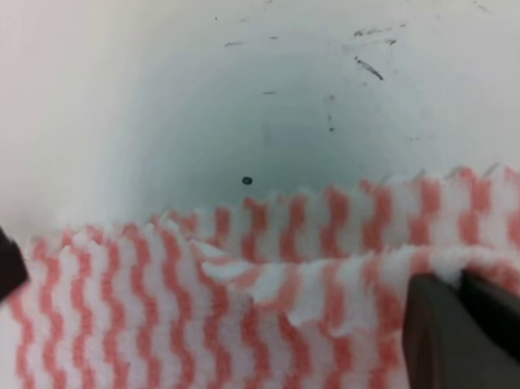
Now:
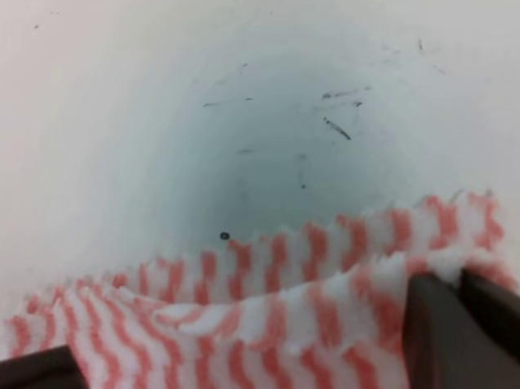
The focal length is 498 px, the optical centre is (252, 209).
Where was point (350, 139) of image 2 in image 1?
[383, 79]
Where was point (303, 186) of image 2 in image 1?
[331, 129]
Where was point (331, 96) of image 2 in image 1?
[363, 34]
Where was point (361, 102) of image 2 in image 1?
[395, 40]
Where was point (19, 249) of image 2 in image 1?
[29, 193]
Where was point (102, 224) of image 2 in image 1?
[116, 168]
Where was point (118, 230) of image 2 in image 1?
[133, 174]
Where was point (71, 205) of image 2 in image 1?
[83, 149]
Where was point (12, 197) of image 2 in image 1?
[21, 140]
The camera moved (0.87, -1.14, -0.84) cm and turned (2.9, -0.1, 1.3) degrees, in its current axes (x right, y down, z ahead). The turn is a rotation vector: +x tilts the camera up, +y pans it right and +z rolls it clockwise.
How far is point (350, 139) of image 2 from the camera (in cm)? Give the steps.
Match in image 1: (383, 79)
Lens distortion: small
With the camera's turn undone = (383, 79) rotated by (-2.9, 0.1, -1.3) degrees = (380, 103)
Shift in y = 103 - 139 = -36 px
Pixels from centre = 103 - 209 = -106 px
Depth = (focal length * move down - pixels from centre * move ahead) / shift = (498 * (-1.14) - (-106) * (-0.84)) / (-36) = (-567.72 - 89.04) / (-36) = -656.76 / (-36) = 18.2 cm
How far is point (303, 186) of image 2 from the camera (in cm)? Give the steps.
Match in image 1: (331, 129)
Lens distortion: small
With the camera's turn undone = (331, 129) rotated by (-2.9, 0.1, -1.3) degrees = (330, 153)
Shift in y = 153 - 186 = -33 px
Pixels from centre = 153 - 209 = -56 px
Depth = (focal length * move down - pixels from centre * move ahead) / shift = (498 * (-1.14) - (-56) * (-0.84)) / (-33) = (-567.72 - 47.04) / (-33) = -614.76 / (-33) = 18.6 cm
